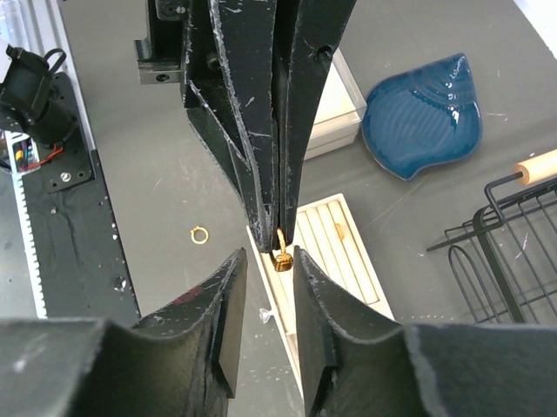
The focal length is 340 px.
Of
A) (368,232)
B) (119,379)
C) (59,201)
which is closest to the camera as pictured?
(119,379)

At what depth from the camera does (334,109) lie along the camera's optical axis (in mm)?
443

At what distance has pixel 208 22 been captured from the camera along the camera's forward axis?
11.6cm

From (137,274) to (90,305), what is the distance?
72mm

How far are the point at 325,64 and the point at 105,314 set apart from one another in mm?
449

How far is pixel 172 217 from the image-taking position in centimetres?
48.0

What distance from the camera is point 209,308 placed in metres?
0.08

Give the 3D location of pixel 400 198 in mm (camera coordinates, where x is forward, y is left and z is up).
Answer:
(470, -169, 18)

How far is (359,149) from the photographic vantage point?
0.49 meters

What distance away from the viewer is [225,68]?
10.7cm

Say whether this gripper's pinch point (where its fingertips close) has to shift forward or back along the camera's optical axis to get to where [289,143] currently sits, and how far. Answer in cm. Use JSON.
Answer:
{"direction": "back", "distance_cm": 2.1}

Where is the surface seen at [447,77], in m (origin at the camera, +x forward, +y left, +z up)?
(0.493, -0.247, 0.195)

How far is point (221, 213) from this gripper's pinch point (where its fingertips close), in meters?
0.34

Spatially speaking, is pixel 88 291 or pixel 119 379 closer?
pixel 119 379

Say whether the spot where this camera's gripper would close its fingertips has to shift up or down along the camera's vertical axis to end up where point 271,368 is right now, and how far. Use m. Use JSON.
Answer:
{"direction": "down", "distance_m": 0.176}

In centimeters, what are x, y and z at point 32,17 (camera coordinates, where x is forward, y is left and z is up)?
(58.5, 42.6, 33.6)

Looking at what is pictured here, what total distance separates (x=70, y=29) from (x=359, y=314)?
0.71 meters

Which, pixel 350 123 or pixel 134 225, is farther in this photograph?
pixel 134 225

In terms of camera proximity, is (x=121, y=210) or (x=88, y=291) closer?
(x=88, y=291)

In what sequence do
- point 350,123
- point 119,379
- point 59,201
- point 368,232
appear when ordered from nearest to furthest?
point 119,379 < point 350,123 < point 368,232 < point 59,201

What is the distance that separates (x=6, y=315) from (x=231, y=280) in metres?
0.51

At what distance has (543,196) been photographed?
1.511ft

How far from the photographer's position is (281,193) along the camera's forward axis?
0.14 metres

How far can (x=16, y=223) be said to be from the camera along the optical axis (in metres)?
0.49

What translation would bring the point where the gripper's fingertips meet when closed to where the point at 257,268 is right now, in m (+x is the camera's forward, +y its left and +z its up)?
(0.306, 0.025, -0.055)

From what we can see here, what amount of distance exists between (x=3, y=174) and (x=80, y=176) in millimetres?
127

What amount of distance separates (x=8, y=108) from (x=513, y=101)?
67.7 cm
